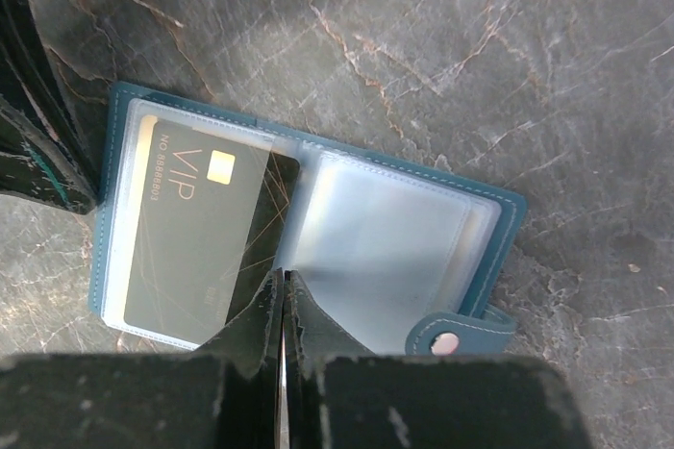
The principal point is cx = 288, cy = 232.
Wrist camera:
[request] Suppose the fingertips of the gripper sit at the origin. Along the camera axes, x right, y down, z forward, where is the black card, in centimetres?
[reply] -2.4, -3.2, -0.1
